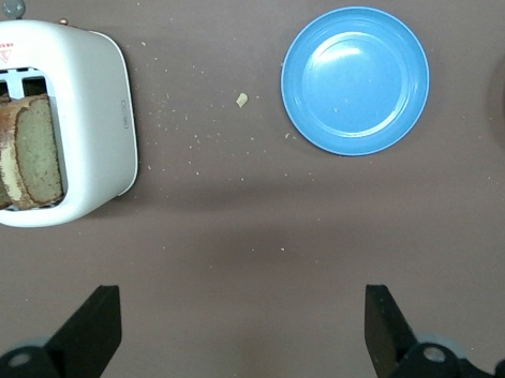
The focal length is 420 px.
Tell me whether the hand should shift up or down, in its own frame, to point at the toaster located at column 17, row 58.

up

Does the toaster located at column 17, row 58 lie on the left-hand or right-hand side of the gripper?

left

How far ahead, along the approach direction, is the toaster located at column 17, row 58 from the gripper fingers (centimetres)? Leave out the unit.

27.2

